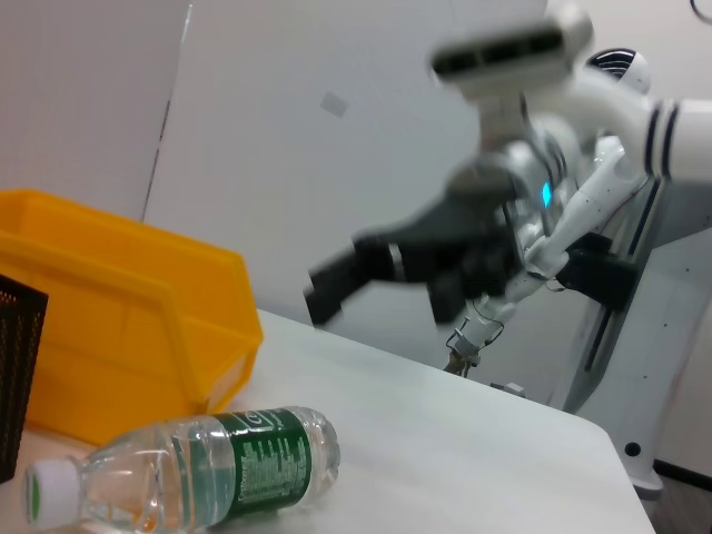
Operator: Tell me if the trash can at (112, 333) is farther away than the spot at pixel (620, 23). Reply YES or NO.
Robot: NO
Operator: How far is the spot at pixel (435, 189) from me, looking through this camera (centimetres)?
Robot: about 81.4cm
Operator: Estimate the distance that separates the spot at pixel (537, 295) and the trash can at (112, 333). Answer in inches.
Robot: about 85.1in
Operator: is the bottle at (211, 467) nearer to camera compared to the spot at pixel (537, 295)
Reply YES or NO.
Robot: YES
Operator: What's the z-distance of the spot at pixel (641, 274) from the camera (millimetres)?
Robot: about 1954mm
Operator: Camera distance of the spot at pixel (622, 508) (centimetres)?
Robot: about 57.1cm
